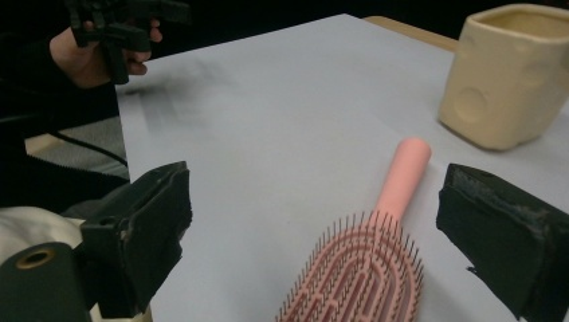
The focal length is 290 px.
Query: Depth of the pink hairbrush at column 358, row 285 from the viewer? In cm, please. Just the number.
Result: 19
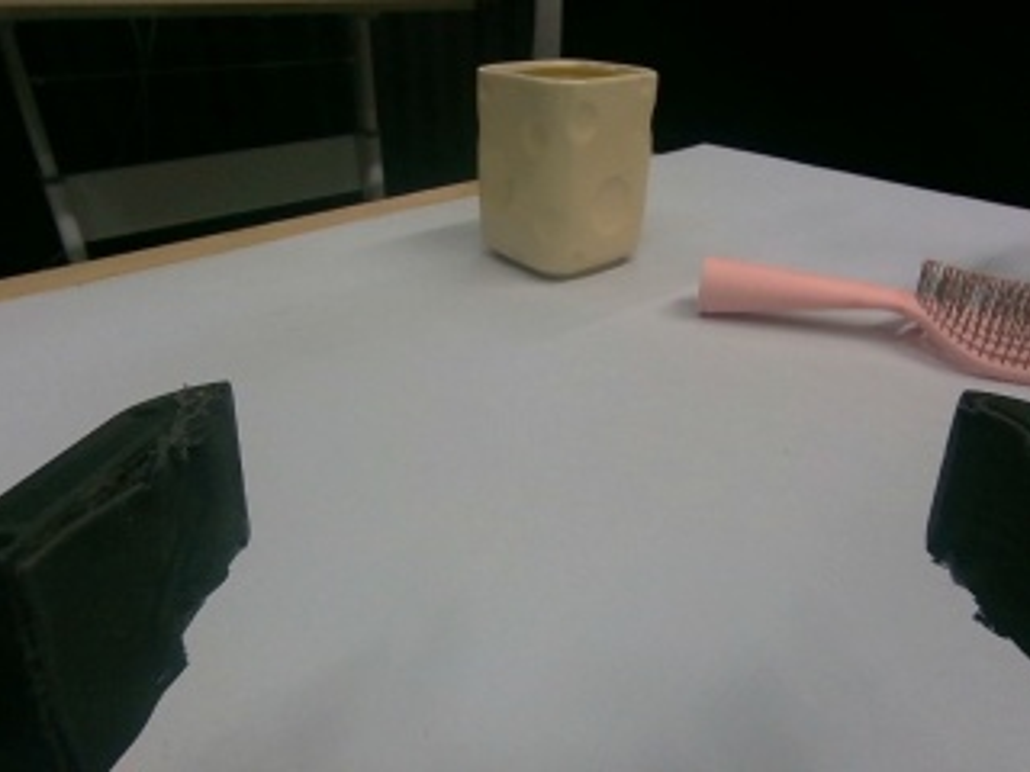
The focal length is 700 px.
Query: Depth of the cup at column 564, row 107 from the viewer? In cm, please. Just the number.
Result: 36
